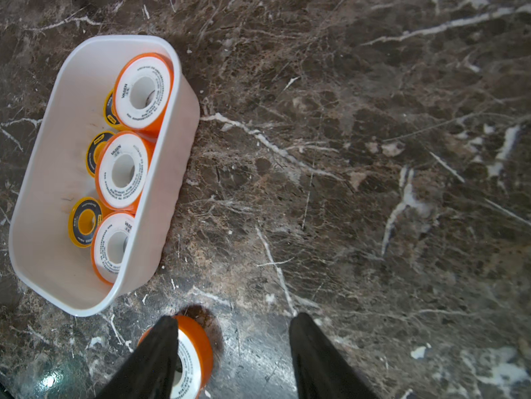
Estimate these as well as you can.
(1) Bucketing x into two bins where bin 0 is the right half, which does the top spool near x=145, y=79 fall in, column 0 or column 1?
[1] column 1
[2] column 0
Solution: [1]
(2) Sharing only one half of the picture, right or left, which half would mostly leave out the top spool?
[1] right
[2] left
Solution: [1]
